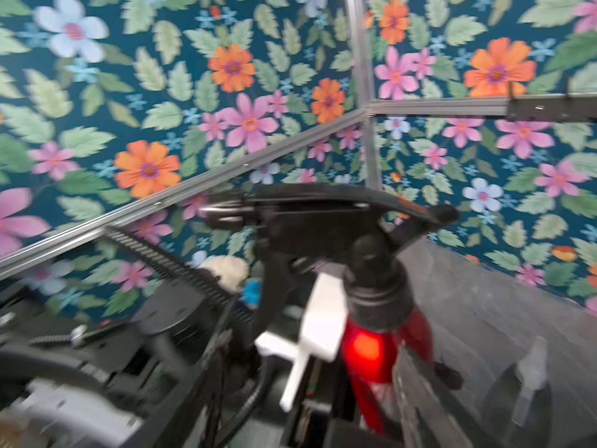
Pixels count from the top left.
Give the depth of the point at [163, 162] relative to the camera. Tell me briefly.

About 548 millimeters from the camera.

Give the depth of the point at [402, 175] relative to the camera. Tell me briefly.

About 795 millimeters from the camera.

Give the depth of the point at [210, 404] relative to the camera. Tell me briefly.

About 85 millimeters from the camera.

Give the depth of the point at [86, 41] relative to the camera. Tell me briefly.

About 435 millimeters from the camera.

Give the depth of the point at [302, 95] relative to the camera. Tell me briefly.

About 678 millimeters from the camera.

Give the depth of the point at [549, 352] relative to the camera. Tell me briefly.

About 479 millimeters from the camera.

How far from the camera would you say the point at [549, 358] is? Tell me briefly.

I'd estimate 473 millimeters.

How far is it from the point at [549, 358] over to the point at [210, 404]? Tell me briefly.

roughly 661 millimeters

